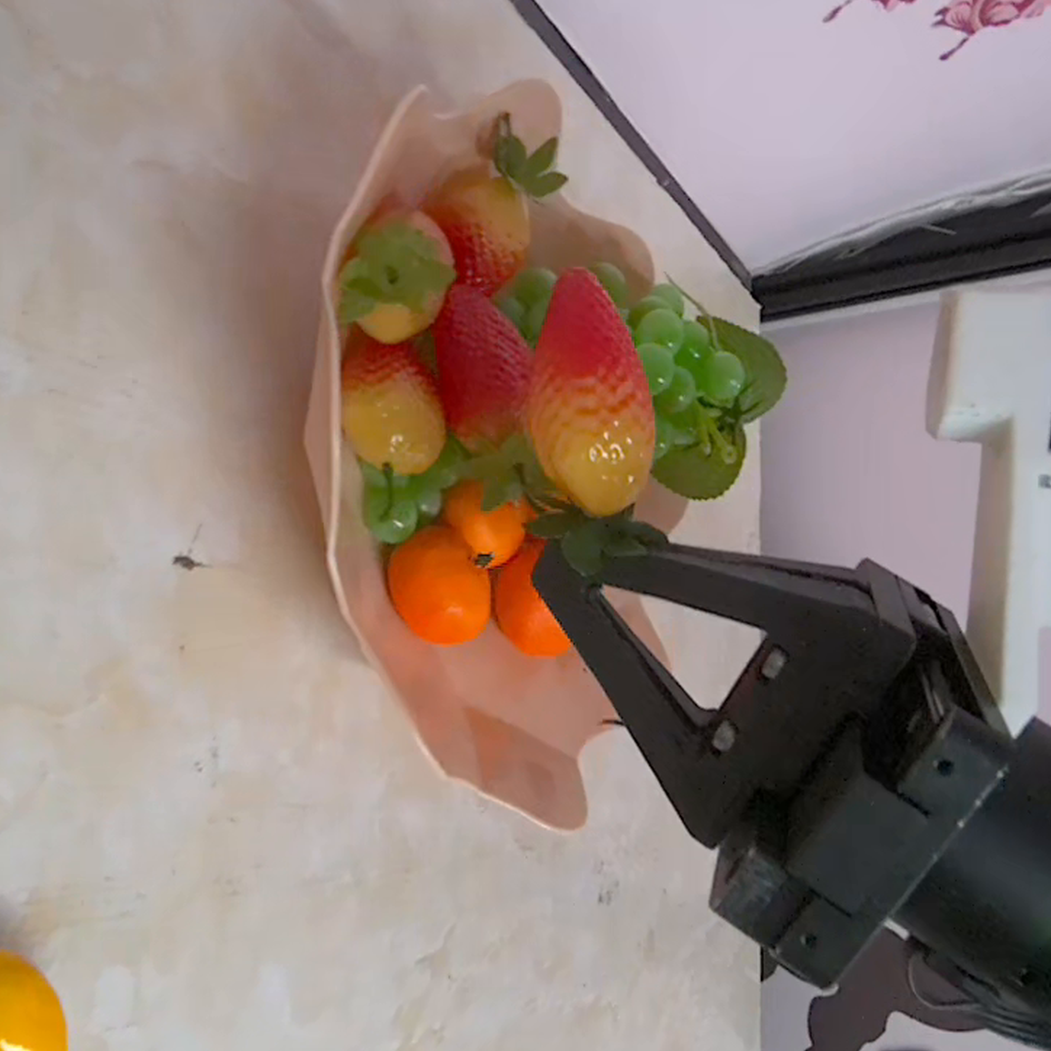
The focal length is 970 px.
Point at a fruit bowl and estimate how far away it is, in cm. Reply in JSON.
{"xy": [502, 716], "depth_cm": 37.9}
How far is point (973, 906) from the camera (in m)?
0.212
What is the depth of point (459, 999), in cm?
40.5
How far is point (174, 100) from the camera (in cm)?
30.2
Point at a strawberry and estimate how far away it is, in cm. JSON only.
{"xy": [590, 401], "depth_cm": 23.6}
